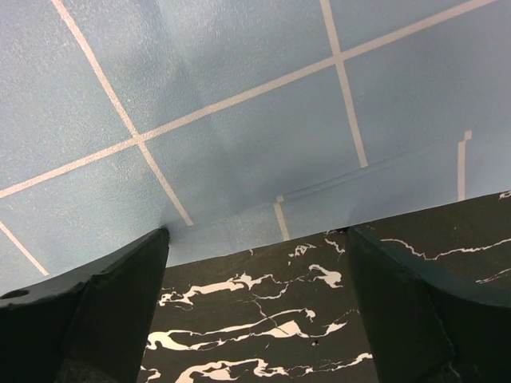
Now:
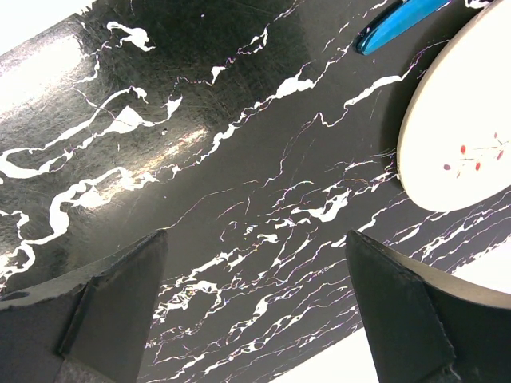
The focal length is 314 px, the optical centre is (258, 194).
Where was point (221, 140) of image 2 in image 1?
[364, 359]
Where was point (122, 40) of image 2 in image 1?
[316, 277]
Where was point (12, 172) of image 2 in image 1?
[167, 344]
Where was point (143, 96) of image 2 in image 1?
[311, 317]
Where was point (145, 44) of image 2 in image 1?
[335, 283]
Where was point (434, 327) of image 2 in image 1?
on the gripper
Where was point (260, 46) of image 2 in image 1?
hidden
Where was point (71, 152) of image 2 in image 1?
[224, 340]
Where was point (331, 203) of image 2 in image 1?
out of view
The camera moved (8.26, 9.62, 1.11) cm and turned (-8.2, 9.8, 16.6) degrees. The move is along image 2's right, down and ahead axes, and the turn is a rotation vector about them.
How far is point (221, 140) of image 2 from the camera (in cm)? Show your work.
Match in image 1: (364, 359)
Lens distortion: small
With the camera's turn undone = (364, 359) rotated by (8.2, -9.8, -16.6) degrees = (335, 274)
Disparity in y = 274 - 140 = 134 px
Pixels from centre = 274 - 194 = 80 px
Depth = (focal length · move down - pixels from centre · move ahead) / disparity = (314 · 9.62 - 80 · 1.11) / 134 = (3020.68 - 88.8) / 134 = 2931.88 / 134 = 21.9 cm
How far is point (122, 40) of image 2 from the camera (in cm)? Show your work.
Match in image 1: (316, 277)
Lens distortion: small
With the camera's turn undone = (316, 277) rotated by (8.2, -9.8, -16.6) degrees = (276, 218)
Disparity in y = 218 - 40 = 178 px
Pixels from centre = 218 - 194 = 24 px
Depth = (focal length · move down - pixels from centre · move ahead) / disparity = (314 · 9.62 - 24 · 1.11) / 178 = (3020.68 - 26.64) / 178 = 2994.04 / 178 = 16.8 cm
